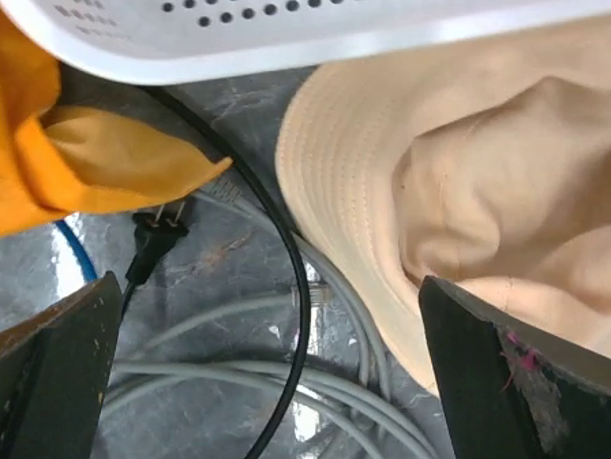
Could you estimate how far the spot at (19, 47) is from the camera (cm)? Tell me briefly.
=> Around 24 cm.
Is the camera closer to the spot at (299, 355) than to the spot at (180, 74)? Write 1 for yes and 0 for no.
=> 0
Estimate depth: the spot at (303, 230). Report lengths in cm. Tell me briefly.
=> Estimated at 30 cm.
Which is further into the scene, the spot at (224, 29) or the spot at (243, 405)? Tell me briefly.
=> The spot at (243, 405) is deeper.
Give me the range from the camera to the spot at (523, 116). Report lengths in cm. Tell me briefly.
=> Looks like 27 cm.
